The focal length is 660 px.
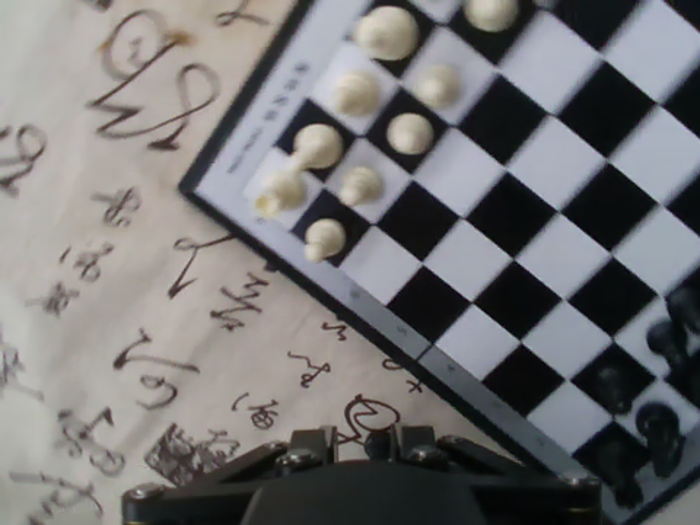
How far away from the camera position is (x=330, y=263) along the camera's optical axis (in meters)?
0.24

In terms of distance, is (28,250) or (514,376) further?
(28,250)

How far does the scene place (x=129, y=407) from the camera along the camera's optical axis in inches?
11.85

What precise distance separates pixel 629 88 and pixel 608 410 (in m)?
0.12

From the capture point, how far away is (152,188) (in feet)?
0.85

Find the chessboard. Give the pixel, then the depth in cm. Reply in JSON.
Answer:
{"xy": [588, 190], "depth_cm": 21.6}

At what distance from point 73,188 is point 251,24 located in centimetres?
9.9

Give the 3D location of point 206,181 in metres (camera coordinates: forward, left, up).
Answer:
(0.241, 0.052, 0.029)

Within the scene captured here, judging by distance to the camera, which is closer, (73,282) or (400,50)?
(400,50)

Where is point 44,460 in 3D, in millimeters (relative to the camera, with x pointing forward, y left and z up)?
(320, 145, -94)

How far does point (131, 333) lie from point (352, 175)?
0.13m

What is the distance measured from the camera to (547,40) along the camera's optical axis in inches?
7.99

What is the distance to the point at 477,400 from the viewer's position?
0.826 feet

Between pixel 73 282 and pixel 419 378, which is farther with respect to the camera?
pixel 73 282

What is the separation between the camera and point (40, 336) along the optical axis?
0.29 metres

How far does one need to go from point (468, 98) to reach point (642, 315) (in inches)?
3.81

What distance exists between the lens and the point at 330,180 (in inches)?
9.15

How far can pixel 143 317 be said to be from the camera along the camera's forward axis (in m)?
0.28
